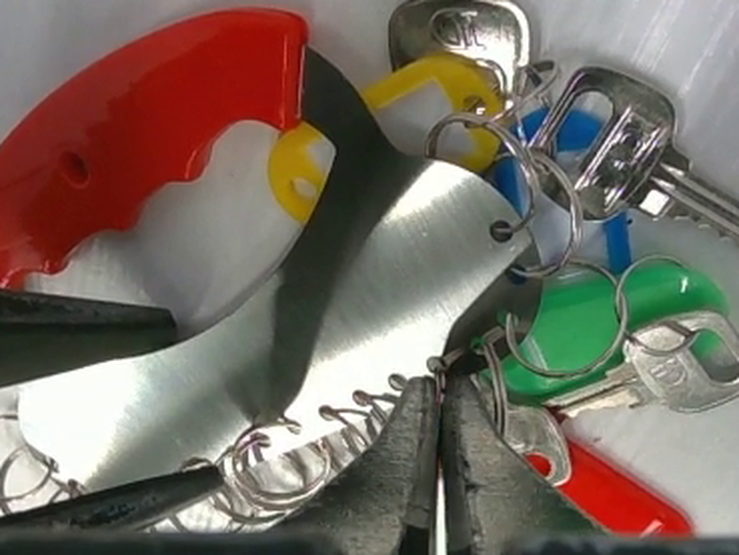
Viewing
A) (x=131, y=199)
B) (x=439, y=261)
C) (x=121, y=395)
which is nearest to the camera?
(x=439, y=261)

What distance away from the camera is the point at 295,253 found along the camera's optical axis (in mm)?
156

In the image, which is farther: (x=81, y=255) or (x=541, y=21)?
(x=81, y=255)

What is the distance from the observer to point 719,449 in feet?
0.475

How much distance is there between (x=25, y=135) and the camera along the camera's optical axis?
0.167 m

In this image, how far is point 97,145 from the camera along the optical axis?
0.524 feet

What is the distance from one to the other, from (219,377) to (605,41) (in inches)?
4.25

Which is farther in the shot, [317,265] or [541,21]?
[317,265]

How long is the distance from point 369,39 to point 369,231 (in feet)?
0.111

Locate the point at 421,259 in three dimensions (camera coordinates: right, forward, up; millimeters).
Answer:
(10, 144, 3)

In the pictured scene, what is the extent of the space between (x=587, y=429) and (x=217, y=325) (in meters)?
0.081

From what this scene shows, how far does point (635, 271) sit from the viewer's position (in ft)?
0.437

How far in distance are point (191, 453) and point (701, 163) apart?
0.132 meters

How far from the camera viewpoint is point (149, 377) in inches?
7.28

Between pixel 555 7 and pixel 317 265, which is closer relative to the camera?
pixel 555 7

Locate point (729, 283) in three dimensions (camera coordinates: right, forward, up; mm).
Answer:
(63, 131, -1)

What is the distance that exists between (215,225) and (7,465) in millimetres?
107

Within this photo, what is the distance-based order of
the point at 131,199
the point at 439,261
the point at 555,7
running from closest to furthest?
the point at 555,7
the point at 439,261
the point at 131,199

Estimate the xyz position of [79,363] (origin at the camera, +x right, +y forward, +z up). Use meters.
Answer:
(-0.060, 0.168, -0.018)

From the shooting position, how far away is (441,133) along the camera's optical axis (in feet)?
0.442

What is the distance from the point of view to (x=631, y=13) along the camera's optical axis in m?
0.119

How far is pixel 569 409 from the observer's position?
0.493ft
